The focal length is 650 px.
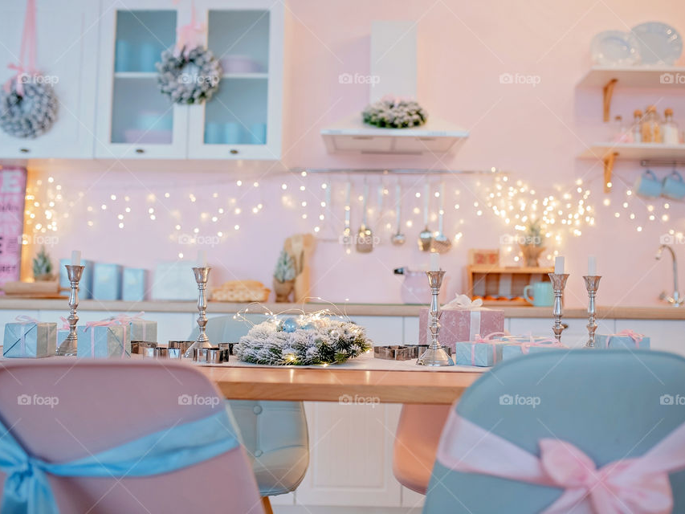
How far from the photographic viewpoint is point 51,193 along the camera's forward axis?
9.81 ft

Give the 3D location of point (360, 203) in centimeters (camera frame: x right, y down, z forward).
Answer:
(8, -24, 295)

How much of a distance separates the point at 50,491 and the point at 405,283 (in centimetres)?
206

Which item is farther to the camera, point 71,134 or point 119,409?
point 71,134

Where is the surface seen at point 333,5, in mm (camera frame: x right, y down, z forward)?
(-41, -1165, 3016)

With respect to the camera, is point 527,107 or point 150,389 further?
point 527,107

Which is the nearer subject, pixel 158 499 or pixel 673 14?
pixel 158 499

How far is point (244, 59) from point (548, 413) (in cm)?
233

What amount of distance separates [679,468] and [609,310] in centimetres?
172

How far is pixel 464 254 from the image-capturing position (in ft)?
9.55

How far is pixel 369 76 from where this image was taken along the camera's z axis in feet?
9.66

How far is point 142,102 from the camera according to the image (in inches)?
108

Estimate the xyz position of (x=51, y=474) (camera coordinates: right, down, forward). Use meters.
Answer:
(-0.34, 0.25, 0.76)

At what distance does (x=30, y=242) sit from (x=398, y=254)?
167 cm

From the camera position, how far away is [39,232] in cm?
297

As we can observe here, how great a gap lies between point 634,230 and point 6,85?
2743mm

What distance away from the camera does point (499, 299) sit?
2.70m

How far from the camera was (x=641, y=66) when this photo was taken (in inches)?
107

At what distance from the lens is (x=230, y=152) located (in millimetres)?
2655

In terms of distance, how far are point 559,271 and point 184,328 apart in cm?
154

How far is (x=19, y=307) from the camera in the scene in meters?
2.49
